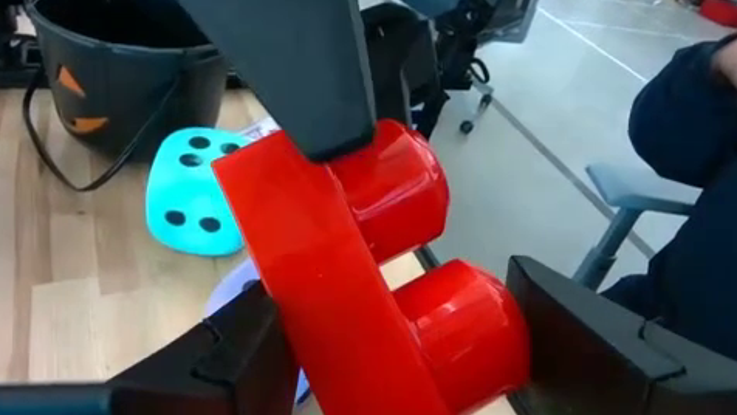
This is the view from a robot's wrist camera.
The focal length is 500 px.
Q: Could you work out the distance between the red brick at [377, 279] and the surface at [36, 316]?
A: Roughly 36.0 cm.
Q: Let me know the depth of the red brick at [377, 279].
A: Roughly 8.2 cm.
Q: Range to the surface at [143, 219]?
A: Roughly 43.8 cm.
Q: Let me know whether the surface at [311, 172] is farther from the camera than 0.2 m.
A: No.
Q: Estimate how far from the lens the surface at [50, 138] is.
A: Roughly 48.2 cm.
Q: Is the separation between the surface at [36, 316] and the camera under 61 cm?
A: Yes.
